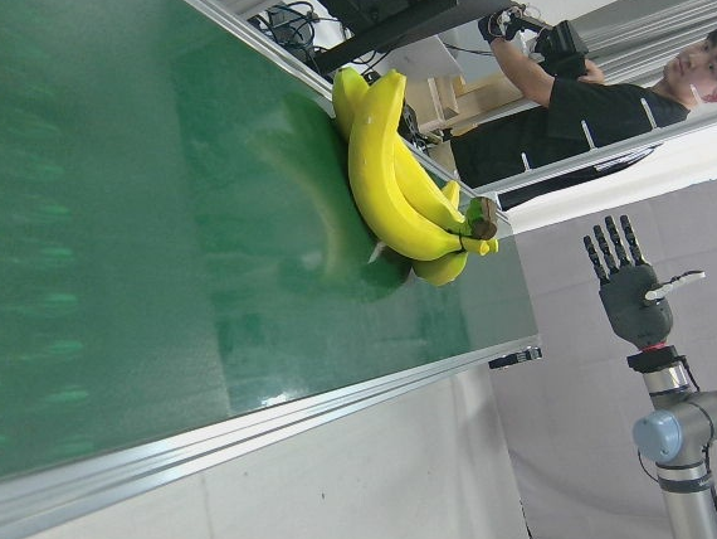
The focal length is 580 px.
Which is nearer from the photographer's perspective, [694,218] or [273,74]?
[273,74]

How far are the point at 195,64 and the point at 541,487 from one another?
1442 mm

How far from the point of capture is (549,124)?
168.7 centimetres

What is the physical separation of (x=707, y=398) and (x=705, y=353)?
414 mm

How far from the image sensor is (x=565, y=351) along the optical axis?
1.484 meters

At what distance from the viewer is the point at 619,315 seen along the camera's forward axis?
1159mm

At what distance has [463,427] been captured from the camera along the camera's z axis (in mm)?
1281

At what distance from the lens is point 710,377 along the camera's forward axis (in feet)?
4.466

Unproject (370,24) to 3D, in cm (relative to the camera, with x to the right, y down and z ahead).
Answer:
(2.6, -52.7, 124.4)

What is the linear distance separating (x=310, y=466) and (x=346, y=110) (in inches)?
17.29

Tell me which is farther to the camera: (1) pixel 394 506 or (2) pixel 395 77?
(1) pixel 394 506

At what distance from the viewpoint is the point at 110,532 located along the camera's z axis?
45.0 cm

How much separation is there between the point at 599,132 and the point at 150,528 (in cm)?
155.1

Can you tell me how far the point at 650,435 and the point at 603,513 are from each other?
0.559 m

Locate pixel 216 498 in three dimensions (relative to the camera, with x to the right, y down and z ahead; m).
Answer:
(-0.137, 0.221, 0.561)

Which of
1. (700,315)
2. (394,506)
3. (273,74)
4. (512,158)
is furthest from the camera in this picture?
(512,158)

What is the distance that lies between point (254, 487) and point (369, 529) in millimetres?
262

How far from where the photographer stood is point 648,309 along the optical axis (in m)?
1.125

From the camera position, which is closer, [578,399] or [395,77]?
[395,77]

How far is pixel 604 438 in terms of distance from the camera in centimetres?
143.2

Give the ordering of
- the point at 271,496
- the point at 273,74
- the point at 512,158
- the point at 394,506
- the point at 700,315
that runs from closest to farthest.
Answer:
1. the point at 273,74
2. the point at 271,496
3. the point at 394,506
4. the point at 700,315
5. the point at 512,158

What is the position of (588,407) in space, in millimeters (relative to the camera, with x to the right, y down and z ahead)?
(569, 342, 1451)

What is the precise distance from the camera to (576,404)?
1.462 m
